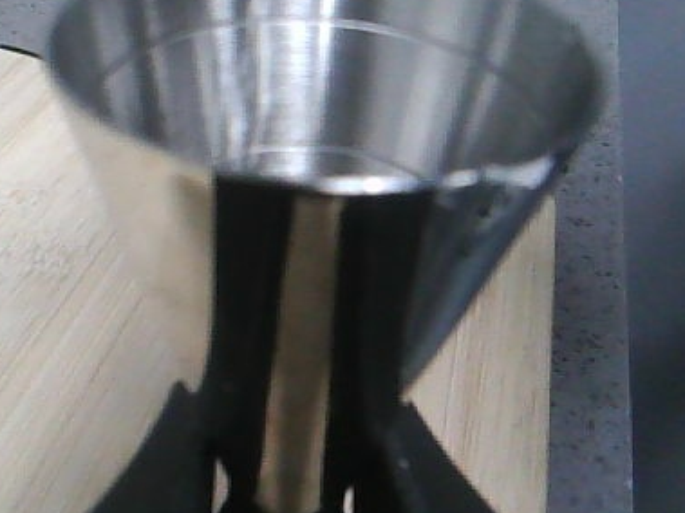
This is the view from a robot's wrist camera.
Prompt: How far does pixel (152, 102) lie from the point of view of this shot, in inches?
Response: 4.4 inches

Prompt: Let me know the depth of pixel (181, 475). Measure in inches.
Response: 3.3 inches

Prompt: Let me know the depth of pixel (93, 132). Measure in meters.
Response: 0.083 meters

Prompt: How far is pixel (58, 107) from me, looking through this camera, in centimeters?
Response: 27.0 centimeters

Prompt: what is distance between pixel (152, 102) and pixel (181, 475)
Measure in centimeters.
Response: 4.9 centimeters

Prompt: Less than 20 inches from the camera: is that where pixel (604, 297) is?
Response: yes

